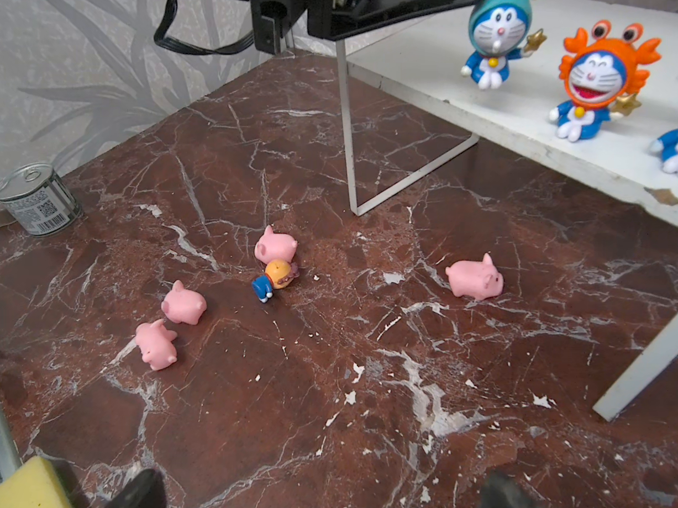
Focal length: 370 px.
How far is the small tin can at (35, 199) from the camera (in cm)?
47.2
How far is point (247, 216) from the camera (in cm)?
47.2
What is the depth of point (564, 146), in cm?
20.2
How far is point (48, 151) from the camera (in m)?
0.64
